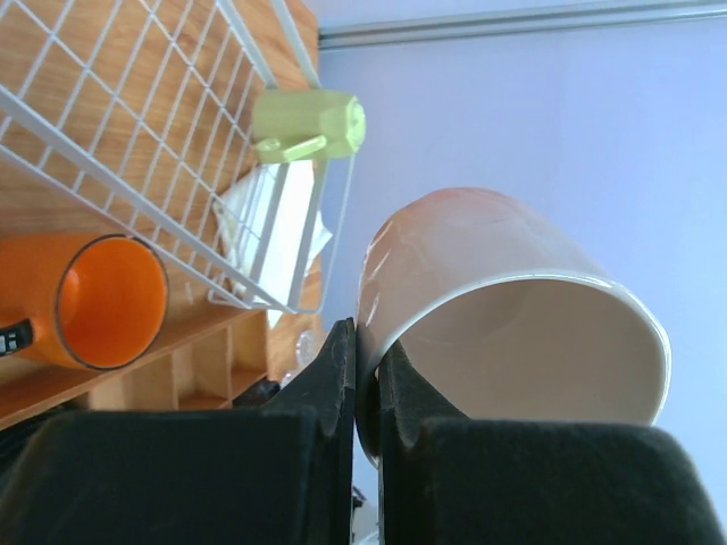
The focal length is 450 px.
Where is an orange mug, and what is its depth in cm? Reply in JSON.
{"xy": [84, 298], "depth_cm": 33.2}
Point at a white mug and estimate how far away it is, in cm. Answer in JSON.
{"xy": [516, 326], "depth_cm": 17.8}
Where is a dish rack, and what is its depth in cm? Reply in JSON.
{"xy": [212, 50], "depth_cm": 49.2}
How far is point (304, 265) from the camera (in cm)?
50.5
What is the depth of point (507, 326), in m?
0.18
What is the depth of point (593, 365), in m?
0.15
